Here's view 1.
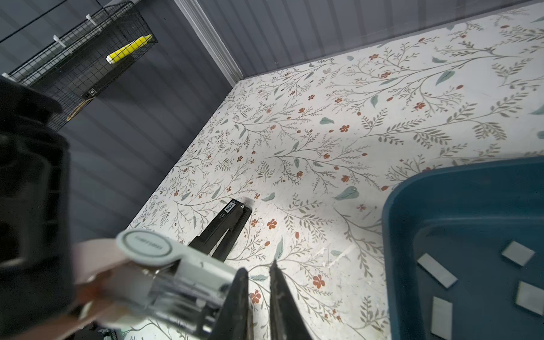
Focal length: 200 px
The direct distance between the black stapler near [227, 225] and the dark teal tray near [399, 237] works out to 0.237 m.
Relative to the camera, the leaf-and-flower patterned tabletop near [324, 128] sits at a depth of 0.392 m.
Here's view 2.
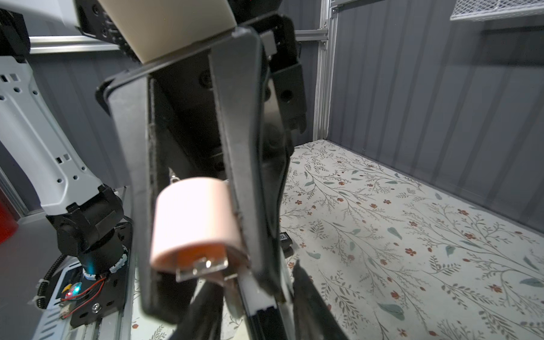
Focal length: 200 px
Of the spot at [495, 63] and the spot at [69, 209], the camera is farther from the spot at [495, 63].
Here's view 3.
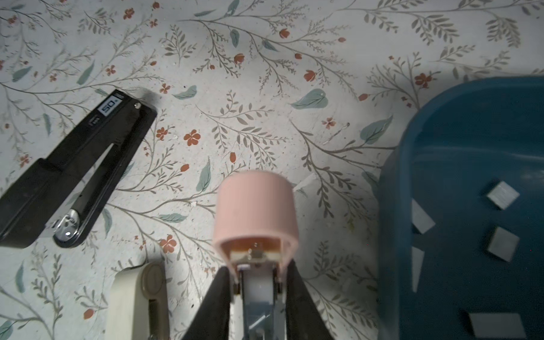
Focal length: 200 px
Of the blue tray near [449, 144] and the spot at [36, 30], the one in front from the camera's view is the blue tray near [449, 144].
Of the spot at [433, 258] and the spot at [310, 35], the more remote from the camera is the spot at [310, 35].
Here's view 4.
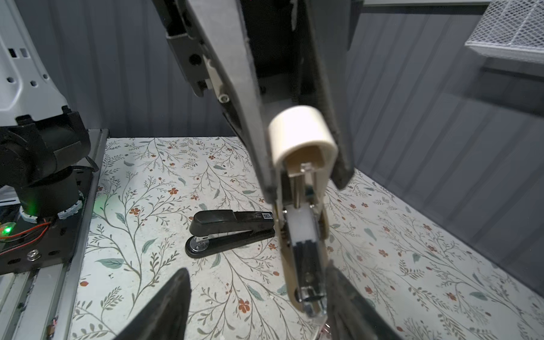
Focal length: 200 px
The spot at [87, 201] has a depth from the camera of 0.329 m.
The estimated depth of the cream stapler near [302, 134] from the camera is 0.063 m.
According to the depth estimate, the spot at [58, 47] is 0.420 m from the camera.
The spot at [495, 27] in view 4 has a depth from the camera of 0.375 m.
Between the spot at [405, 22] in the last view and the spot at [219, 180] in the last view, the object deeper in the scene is the spot at [405, 22] in the last view.
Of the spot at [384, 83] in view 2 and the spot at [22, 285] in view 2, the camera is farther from the spot at [384, 83] in view 2.
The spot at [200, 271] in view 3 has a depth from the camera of 0.174 m.
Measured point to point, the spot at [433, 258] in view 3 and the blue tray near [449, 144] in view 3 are 0.080 m apart.
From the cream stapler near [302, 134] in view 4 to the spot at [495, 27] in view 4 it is 0.539 m.
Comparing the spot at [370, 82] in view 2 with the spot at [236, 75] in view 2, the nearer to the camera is the spot at [236, 75] in view 2.
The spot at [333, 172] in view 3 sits 0.177 m from the camera.
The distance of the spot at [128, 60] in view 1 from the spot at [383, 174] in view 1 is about 0.560 m.
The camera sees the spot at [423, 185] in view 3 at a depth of 0.162 m.
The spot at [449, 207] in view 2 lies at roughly 0.498 m from the camera.
